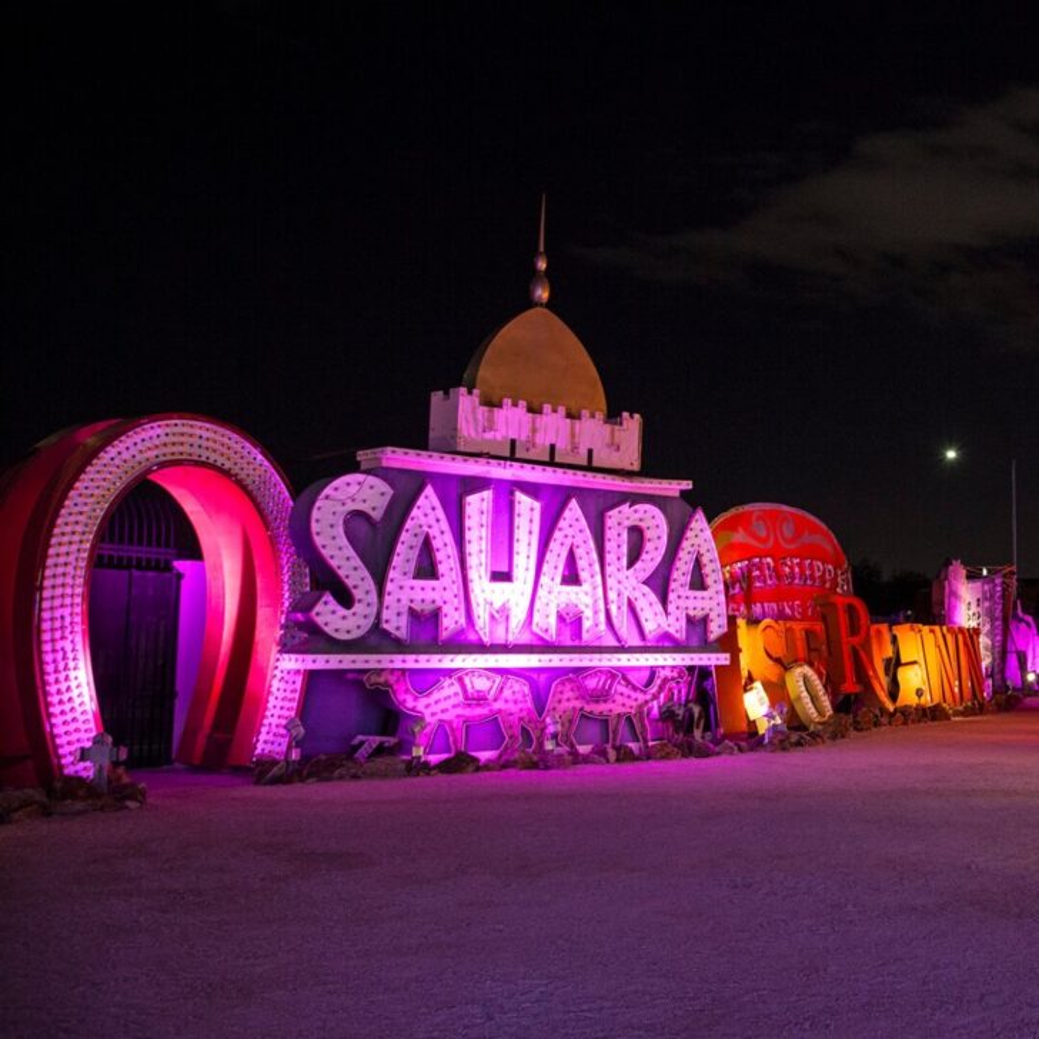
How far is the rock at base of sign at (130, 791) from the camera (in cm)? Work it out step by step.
Opposite edges: (109, 792), (146, 792)
True size ~ 35.1 cm
Size in pixels = 146 - 109 = 37 px
Focal length ~ 1260 px
Depth = focal length * true size / size in pixels = 1260 * 35.1 / 37 = 1195.3 cm
